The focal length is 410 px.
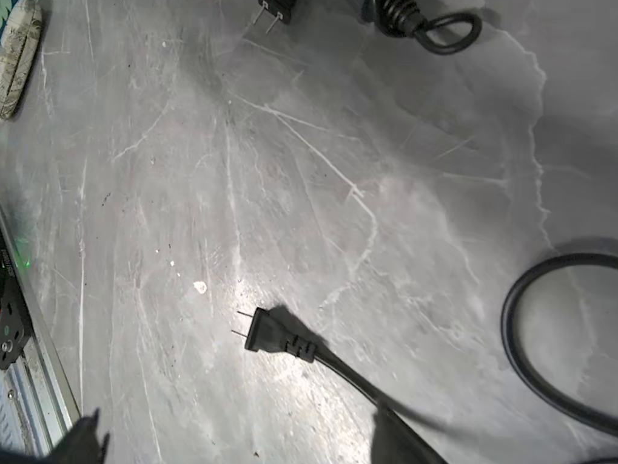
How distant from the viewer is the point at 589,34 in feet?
0.724

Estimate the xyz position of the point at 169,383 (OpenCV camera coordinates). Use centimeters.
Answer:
(-11.3, 11.4, 32.0)

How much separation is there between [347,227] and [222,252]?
0.099 meters

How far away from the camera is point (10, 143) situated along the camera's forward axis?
490mm

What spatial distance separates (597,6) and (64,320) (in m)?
0.467

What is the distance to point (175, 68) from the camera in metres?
0.350

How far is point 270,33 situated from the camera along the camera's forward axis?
0.998ft

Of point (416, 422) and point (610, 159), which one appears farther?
point (416, 422)

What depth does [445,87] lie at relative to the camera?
247mm

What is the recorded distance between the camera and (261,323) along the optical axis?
0.284m

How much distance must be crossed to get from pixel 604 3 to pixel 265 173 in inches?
7.61

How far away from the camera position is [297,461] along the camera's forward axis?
0.878ft

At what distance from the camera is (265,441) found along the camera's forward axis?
278 millimetres

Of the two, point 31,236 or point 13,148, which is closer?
point 31,236

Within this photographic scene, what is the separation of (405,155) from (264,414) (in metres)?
0.179

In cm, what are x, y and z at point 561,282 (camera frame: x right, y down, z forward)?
(11.1, 2.0, 21.9)

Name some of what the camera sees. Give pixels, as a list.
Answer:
- black cord [603,262]

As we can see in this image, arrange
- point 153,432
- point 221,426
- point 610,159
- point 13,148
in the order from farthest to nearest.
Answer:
point 13,148 → point 153,432 → point 221,426 → point 610,159
